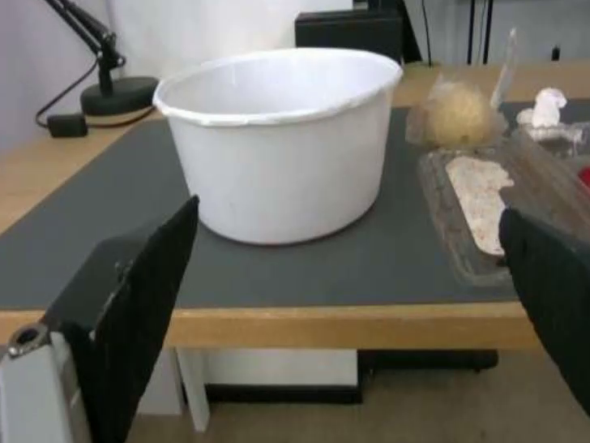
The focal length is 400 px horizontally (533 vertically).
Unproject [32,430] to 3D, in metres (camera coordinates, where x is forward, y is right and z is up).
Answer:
(0.063, -0.041, -0.024)

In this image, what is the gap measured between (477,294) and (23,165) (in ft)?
1.845

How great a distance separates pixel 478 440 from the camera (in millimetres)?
1109

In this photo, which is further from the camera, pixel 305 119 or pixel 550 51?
pixel 550 51

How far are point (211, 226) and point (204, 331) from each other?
9.1 cm

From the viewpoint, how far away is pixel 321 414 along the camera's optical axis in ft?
4.093

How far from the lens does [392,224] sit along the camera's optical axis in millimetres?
348

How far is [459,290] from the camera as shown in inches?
10.80

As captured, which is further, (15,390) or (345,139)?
(345,139)

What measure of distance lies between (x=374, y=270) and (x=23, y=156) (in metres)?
0.521

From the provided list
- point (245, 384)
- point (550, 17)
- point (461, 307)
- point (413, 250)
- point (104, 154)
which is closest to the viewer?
point (461, 307)

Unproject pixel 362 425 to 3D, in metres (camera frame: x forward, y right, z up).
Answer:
(1.200, 0.211, -0.473)

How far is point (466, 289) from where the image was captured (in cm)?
27.5

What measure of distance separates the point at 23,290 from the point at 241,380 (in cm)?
102.5

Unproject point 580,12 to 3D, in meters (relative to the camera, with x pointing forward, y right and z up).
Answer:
(2.711, 2.076, 1.138)

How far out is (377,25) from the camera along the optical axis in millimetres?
699

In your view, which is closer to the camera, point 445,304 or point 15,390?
point 15,390

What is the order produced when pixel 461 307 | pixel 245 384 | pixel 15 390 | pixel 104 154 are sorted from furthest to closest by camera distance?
1. pixel 245 384
2. pixel 104 154
3. pixel 461 307
4. pixel 15 390

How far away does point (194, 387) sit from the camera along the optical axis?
47.68 inches

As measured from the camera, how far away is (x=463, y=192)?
360 millimetres

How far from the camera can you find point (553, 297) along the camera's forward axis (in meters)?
0.095

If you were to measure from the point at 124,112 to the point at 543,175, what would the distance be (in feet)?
2.044

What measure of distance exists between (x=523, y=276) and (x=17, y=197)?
0.519 metres
